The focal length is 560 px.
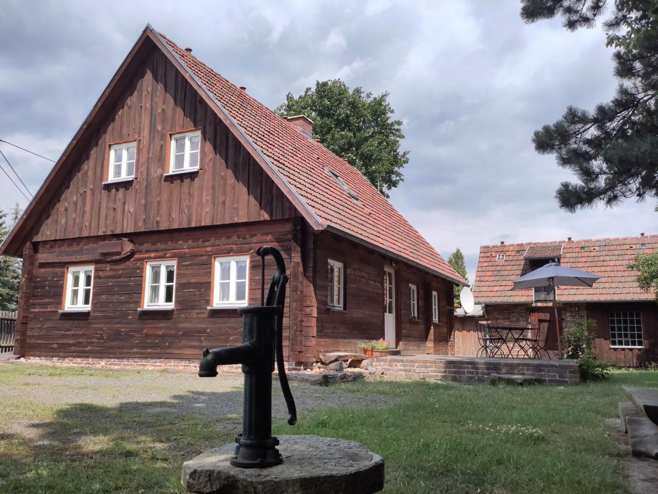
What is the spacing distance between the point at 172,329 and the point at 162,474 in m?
9.69

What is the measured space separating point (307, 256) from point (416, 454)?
7.91 m

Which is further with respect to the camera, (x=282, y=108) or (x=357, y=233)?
(x=282, y=108)

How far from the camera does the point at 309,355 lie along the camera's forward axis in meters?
11.7

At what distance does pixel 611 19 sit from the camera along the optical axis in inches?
265

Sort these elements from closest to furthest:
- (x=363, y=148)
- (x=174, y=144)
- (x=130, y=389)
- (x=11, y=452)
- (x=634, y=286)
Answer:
1. (x=11, y=452)
2. (x=130, y=389)
3. (x=174, y=144)
4. (x=634, y=286)
5. (x=363, y=148)

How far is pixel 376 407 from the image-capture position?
23.5 ft

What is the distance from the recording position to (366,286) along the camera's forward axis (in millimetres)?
14547

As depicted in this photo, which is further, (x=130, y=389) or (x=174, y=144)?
(x=174, y=144)

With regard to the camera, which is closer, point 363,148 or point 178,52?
point 178,52

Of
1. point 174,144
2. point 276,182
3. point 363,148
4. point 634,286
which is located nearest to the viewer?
point 276,182

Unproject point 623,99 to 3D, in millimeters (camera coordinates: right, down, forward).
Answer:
(3054, -1528, 5848)

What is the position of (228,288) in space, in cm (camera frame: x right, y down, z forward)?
(-227, 93, 1279)

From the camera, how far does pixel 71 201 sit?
49.7 ft

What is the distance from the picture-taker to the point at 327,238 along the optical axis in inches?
496

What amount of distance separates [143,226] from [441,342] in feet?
37.4

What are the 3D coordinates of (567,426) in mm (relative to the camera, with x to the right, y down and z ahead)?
(2384, 1795, 5648)

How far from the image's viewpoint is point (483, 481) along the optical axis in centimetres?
364

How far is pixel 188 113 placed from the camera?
1379 cm

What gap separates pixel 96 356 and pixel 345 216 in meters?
7.13

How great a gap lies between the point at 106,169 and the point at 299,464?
14.3 meters

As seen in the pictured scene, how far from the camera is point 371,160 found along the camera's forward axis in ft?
101

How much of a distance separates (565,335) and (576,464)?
1416 cm
